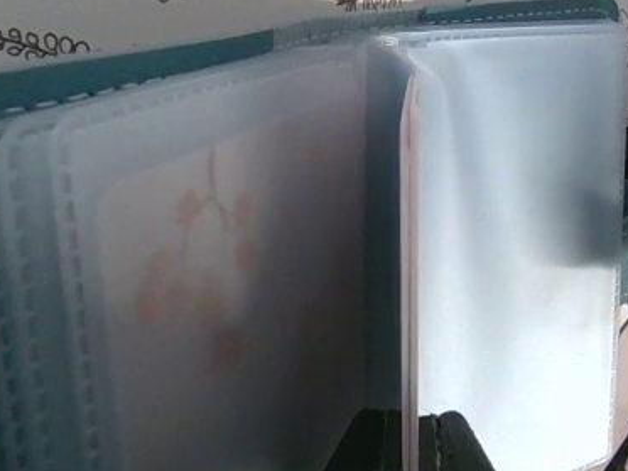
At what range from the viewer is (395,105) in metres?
0.114

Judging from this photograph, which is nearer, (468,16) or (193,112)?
(193,112)

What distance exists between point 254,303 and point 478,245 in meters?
0.041

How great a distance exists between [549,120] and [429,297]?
0.124 ft

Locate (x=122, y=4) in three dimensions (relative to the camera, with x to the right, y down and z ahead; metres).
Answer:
(-0.023, -0.029, 0.091)

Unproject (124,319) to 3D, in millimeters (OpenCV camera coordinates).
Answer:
(-24, 11, 99)

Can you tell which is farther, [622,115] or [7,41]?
[622,115]

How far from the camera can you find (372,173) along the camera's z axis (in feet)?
0.385

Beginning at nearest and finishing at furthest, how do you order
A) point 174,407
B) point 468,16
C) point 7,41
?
point 7,41 → point 174,407 → point 468,16

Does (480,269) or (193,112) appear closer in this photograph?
(193,112)

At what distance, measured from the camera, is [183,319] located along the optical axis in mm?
104

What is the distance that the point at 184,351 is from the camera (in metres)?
0.105

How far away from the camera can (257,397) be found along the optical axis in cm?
11.4

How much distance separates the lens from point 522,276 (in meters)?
0.131

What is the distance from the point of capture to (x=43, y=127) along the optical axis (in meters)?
0.088

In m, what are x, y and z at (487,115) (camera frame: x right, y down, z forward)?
(0.029, -0.020, 0.120)

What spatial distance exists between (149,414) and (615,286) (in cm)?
9.1

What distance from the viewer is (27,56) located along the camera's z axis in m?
0.086

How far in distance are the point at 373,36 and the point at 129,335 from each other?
0.057 m

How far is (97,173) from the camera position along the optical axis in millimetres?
92

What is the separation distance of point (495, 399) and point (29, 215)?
8.7 centimetres

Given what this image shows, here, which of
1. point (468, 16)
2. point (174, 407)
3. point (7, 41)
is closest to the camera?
point (7, 41)

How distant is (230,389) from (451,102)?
57mm
